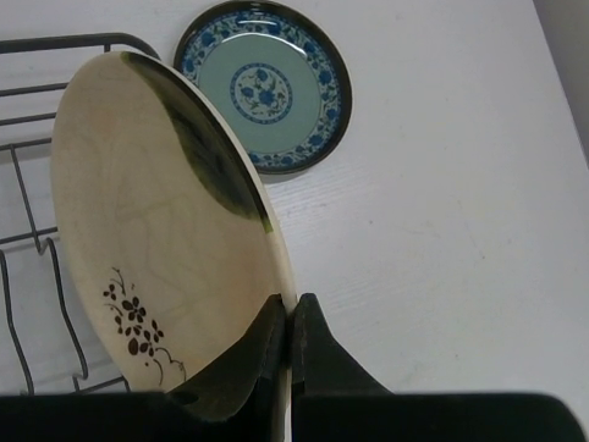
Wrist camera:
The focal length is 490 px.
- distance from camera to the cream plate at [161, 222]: 0.195 m
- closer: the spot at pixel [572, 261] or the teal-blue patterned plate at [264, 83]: the teal-blue patterned plate at [264, 83]
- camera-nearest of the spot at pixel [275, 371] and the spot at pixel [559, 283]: the spot at pixel [275, 371]
